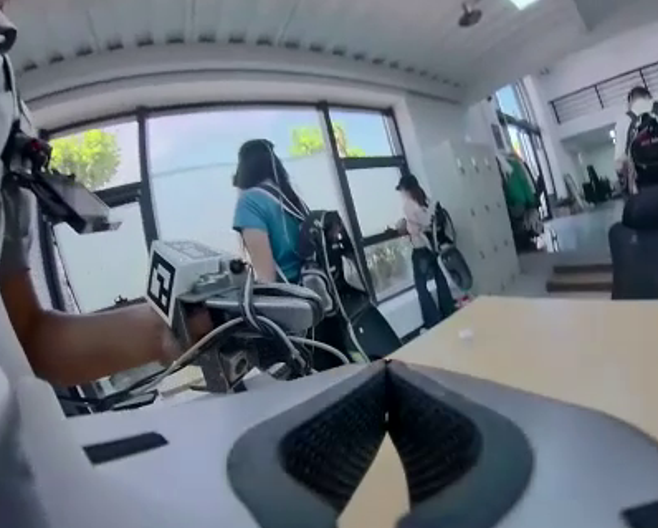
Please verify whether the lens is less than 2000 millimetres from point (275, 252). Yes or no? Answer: yes
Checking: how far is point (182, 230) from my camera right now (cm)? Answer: I'd estimate 188.7 centimetres.
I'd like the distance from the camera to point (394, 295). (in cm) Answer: It's 259.3 centimetres away.
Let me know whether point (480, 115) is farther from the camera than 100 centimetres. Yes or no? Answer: yes
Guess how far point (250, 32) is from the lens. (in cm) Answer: Depth: 148.5 centimetres.
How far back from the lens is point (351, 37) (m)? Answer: 1.677 metres.
